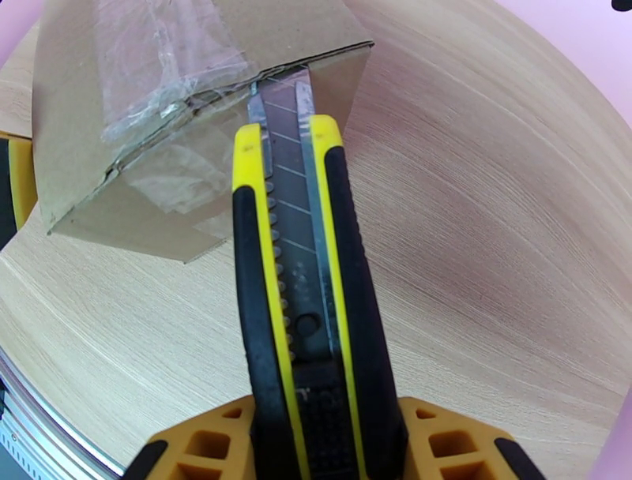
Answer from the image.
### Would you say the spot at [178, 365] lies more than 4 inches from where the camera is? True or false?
true

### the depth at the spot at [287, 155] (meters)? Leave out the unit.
0.08

